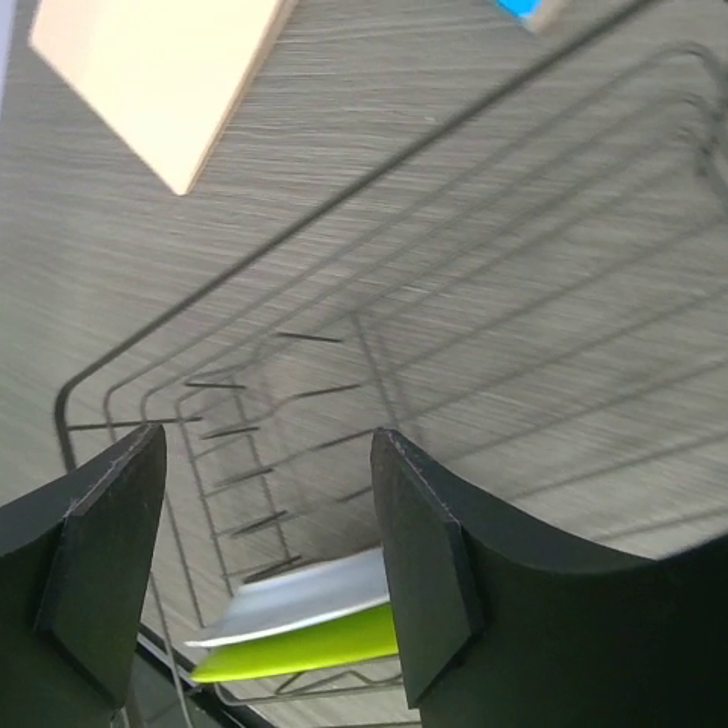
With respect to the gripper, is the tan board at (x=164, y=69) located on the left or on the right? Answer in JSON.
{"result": "left"}
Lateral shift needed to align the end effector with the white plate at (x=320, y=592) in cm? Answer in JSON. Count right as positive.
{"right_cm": 2.3}
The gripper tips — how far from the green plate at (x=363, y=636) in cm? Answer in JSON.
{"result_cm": 14.1}
